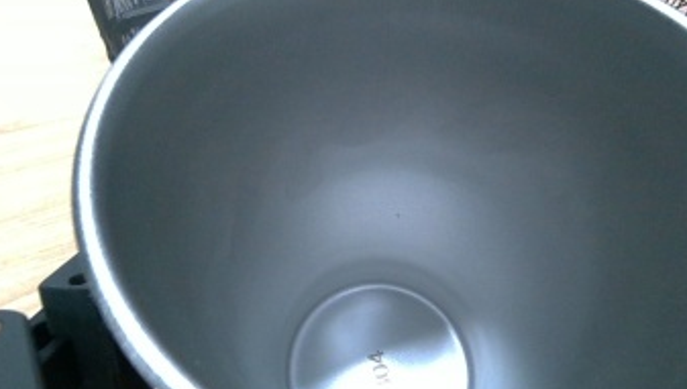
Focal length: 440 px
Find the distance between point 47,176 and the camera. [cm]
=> 21.6 cm
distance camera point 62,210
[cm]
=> 20.5 cm
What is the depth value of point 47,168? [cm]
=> 22.0 cm
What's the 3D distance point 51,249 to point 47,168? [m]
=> 0.049 m
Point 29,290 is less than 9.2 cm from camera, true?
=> No
